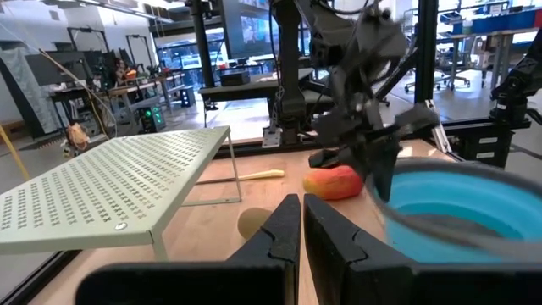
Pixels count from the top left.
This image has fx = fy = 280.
Does the gap between the lens and the spot at pixel 184,59 exceed 3.7 m? -> yes
Give me the depth of the spot at pixel 366,86. Use metres. Leave out the unit. -> 0.37
Which has the larger distance to the camera, the spot at pixel 227,135 or the spot at pixel 29,25? -> spot at pixel 29,25
i need the depth for the spot at pixel 169,14
Use metres. Leave out the unit. -> 4.74
What's the z-distance of the spot at pixel 168,80 from the camera? Use metres. Leave out the unit. -> 4.76
